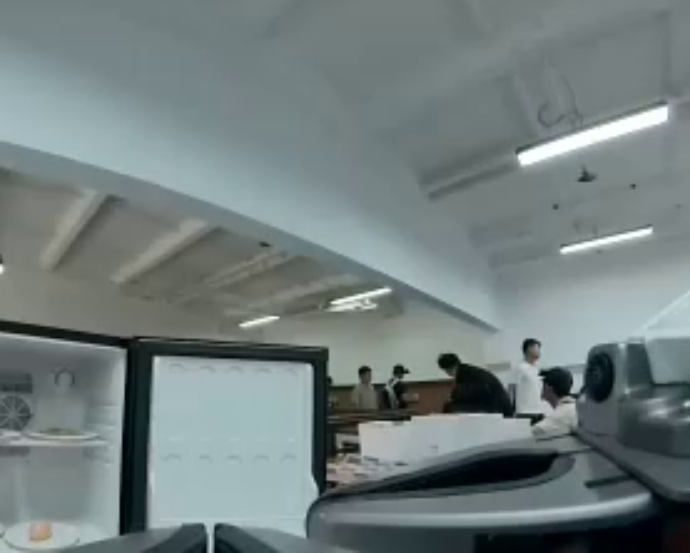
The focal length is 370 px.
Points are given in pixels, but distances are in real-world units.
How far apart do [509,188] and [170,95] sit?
3.79 m

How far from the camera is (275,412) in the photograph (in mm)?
720

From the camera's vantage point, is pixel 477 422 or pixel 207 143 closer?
pixel 477 422

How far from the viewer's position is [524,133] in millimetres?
3861

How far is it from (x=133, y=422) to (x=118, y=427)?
0.172 feet

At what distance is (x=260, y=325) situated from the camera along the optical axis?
538.8 cm

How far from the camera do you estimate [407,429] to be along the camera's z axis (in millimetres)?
1834

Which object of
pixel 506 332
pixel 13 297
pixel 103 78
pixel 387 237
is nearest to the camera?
pixel 103 78

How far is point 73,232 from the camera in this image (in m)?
3.87

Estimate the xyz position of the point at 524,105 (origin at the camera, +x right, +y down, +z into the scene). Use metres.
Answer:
(1.698, -1.551, 3.510)

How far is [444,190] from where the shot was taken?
4.36 m

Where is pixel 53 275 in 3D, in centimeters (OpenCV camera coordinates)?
(-409.2, -14.9, 432.2)

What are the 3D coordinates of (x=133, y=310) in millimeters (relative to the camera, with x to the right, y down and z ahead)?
(-3151, 454, 5055)

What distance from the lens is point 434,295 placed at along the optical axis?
12.947 feet

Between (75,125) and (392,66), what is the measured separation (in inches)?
98.56

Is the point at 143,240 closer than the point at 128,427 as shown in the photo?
No

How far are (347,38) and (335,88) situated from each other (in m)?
0.50

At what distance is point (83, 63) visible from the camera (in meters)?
1.54

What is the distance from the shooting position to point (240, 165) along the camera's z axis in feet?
7.29

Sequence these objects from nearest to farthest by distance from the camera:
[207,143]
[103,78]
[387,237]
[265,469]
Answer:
[265,469]
[103,78]
[207,143]
[387,237]

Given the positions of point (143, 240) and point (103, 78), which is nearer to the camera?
point (103, 78)

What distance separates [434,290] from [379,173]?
4.121 ft

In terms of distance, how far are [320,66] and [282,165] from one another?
3.548 feet
